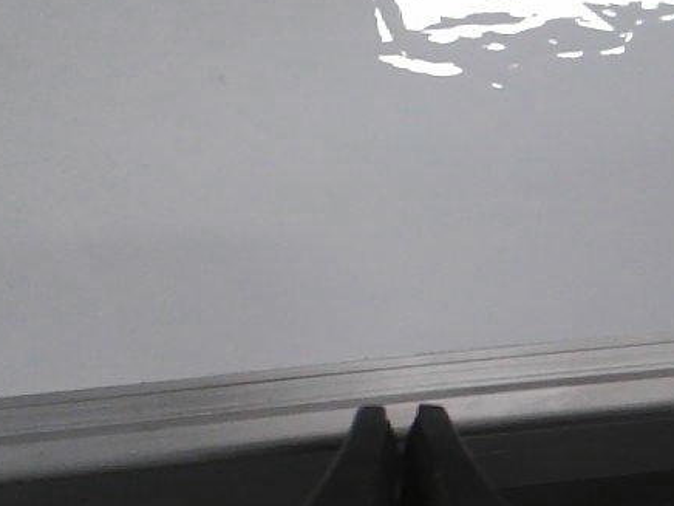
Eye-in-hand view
**what depth is point (x=623, y=25) at
(in cm) Number only.**
20.6

**Quick one: depth of point (x=449, y=33), in cm? Number only.**
20.6

**Point (x=180, y=319) is how far from the camera, in cm? Number only.**
19.6

